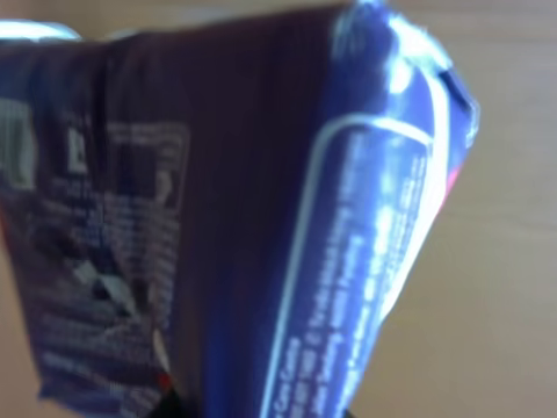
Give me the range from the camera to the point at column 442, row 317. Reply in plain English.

36 centimetres or so.

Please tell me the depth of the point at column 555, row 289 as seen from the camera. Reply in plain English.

32 centimetres or so.

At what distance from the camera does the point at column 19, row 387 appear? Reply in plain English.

The camera is 35 centimetres from the point at column 19, row 387.

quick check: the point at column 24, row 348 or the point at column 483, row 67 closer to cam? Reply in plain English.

Looks like the point at column 483, row 67.

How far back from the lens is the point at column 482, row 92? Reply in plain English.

About 28 centimetres from the camera.

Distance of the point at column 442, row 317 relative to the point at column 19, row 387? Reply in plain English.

Roughly 41 centimetres in a straight line.

